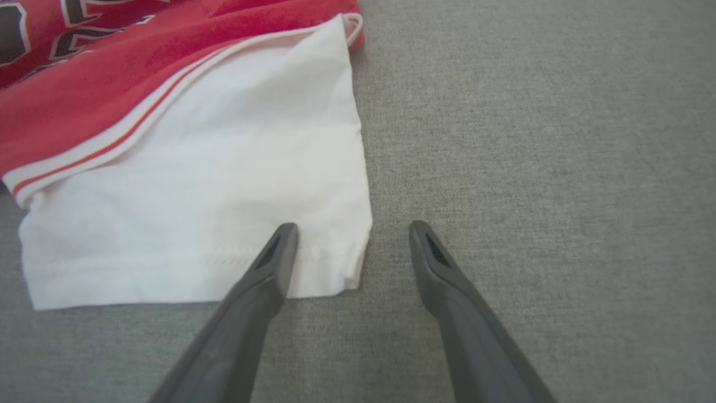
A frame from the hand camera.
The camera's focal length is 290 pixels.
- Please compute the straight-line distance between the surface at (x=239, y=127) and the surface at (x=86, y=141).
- 7.4 centimeters or so.
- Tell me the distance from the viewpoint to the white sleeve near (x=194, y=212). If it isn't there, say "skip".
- Somewhere near 11.5 centimeters.
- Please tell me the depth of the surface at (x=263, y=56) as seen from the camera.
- Around 13.3 centimeters.
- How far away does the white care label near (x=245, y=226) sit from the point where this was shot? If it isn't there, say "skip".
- skip
